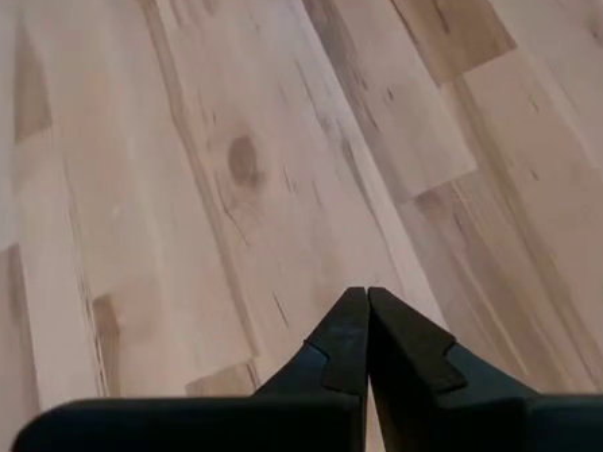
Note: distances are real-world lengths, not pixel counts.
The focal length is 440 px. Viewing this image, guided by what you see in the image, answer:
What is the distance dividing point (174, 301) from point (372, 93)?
15.3 cm

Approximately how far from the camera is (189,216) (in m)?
0.247

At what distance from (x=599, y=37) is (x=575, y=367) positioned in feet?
0.507

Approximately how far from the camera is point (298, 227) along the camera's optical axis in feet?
0.738

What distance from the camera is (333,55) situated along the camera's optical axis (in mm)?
243

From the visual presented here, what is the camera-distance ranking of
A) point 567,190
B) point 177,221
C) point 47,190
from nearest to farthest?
1. point 567,190
2. point 177,221
3. point 47,190

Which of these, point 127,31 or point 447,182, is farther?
point 127,31

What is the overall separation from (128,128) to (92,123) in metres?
0.030

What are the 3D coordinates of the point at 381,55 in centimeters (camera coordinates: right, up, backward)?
(4.3, 9.2, -23.4)

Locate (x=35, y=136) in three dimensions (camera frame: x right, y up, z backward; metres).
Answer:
(-0.176, 0.059, -0.300)

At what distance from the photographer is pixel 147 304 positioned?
24.2 cm

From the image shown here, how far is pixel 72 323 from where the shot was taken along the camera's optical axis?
0.834ft

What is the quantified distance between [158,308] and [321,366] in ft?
0.630

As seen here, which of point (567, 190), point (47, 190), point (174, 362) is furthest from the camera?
point (47, 190)

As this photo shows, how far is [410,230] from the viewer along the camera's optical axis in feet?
0.676

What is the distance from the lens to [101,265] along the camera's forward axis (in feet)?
0.845

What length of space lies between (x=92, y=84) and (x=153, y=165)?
0.082 metres

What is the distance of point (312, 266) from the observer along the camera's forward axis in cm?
21.7

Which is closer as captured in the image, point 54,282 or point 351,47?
point 351,47

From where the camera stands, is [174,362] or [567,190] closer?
[567,190]

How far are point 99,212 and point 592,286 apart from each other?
26.2 centimetres

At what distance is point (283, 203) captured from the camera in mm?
231

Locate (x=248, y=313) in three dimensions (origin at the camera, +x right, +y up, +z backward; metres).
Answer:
(-0.026, -0.044, -0.222)
